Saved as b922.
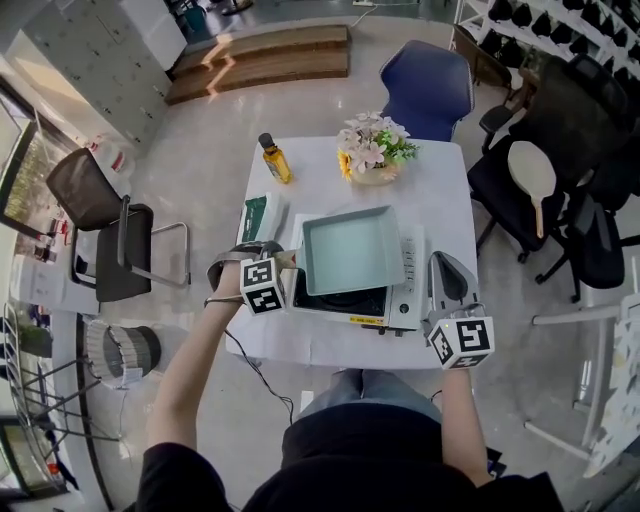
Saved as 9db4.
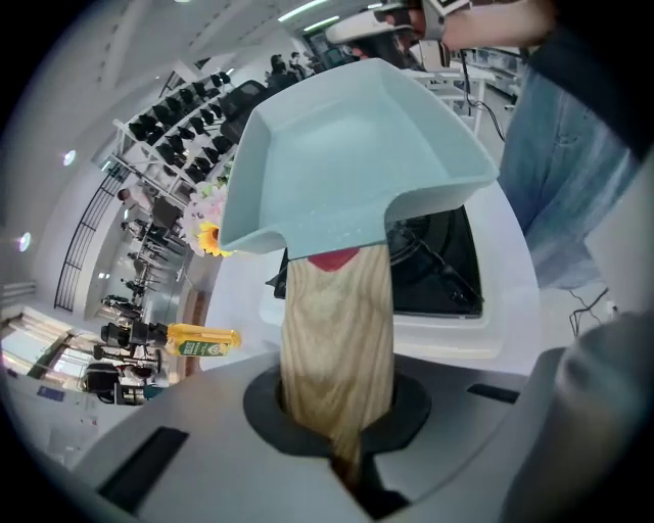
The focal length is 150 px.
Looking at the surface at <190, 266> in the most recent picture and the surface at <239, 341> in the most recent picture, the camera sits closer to the surface at <239, 341> in the most recent picture.
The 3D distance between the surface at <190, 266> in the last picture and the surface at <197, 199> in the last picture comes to 267.8 centimetres.
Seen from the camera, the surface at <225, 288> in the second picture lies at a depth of 36.6 centimetres.
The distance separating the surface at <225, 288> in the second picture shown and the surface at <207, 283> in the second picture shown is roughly 189.4 centimetres.
